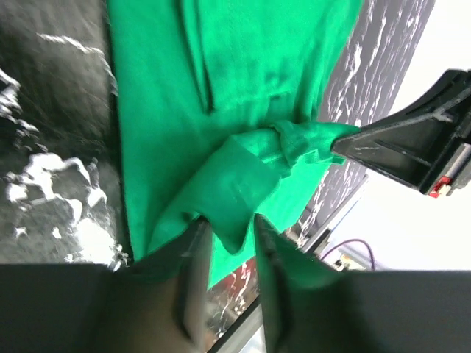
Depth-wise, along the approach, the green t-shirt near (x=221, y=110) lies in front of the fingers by 0.06 meters.
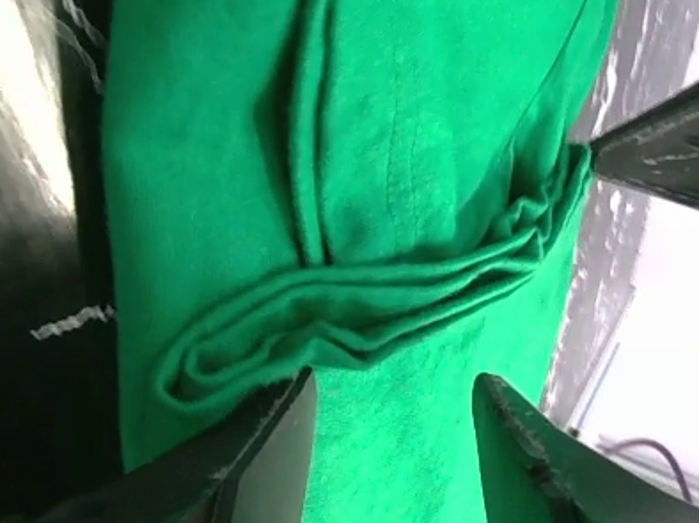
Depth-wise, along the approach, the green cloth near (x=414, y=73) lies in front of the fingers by 0.04 meters.
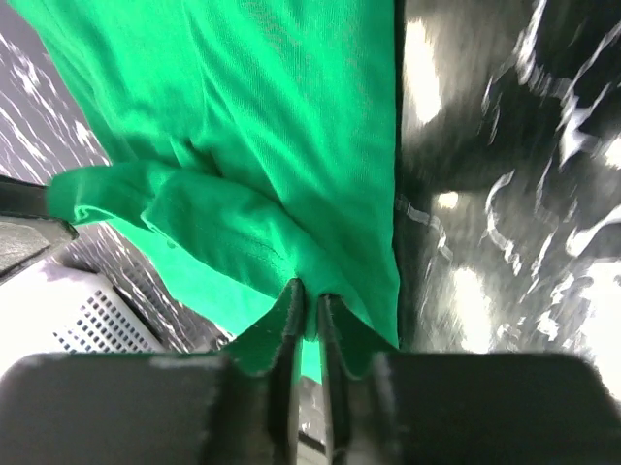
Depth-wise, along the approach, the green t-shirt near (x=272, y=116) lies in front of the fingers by 0.04 meters.
